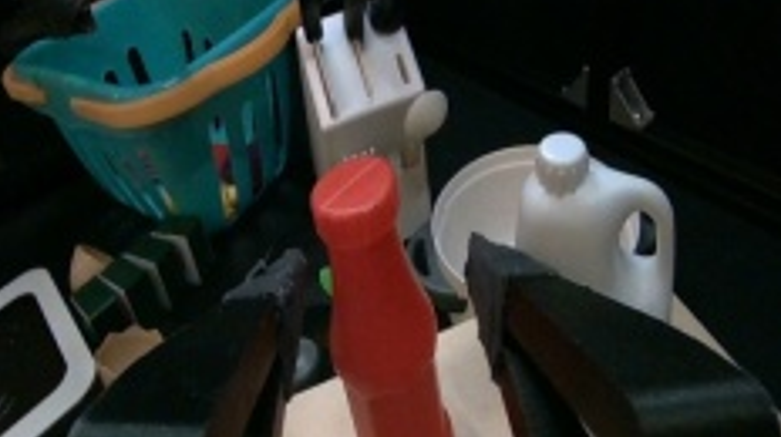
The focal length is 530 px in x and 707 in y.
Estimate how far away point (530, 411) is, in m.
0.114
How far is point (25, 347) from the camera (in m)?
0.367
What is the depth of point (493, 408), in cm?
16.2
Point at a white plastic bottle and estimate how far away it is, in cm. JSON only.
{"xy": [577, 213], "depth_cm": 12.3}
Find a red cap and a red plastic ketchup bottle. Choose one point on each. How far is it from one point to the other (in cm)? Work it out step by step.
Red cap: pixel (355, 200), depth ≈ 11.5 cm
Red plastic ketchup bottle: pixel (382, 321), depth ≈ 12.2 cm
Gap across the image ≈ 2.2 cm
Depth gap = 12.2 - 11.5 = 0.7 cm
Distance = sqrt(gap across the image^2 + depth gap^2) = sqrt(2.2^2 + 0.7^2) = 2.3 cm
